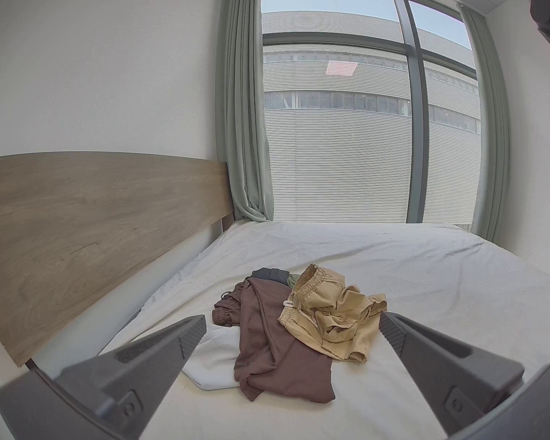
Can you tell how far the point at [424, 106] is from the camera? Answer in a sentence.
The depth of the point at [424, 106] is 1.136 meters.

quick q: the point at [332, 105] under 0.9 meters from the cam? Reply YES or NO.
NO

Is the point at [299, 169] farther from the camera than the point at [199, 148], or is it the other way around? Answer in a sentence.
Of the point at [299, 169] and the point at [199, 148], the more distant from the viewpoint is the point at [299, 169].

Give the depth of the point at [185, 120] relative to the camera. Answer in a sentence.
The distance from the camera to the point at [185, 120] is 0.896 meters.

Depth of the point at [208, 64] from the viewer? Answer in a sentence.
From the viewpoint of this photo, the point at [208, 64] is 1.074 meters away.

In this picture, how far from the camera is the point at [348, 214]? Answer in a sentence.
In camera coordinates, the point at [348, 214] has a depth of 1.556 meters.

